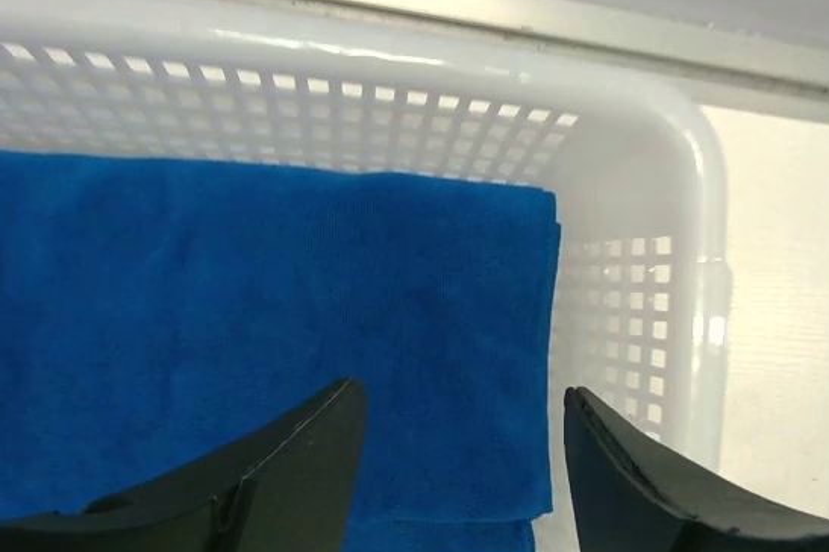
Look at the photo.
Please say if the blue towel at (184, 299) is on the left or right of the tool. Left
How far does the hand need to go straight ahead to be even with the blue towel? 6.7 cm
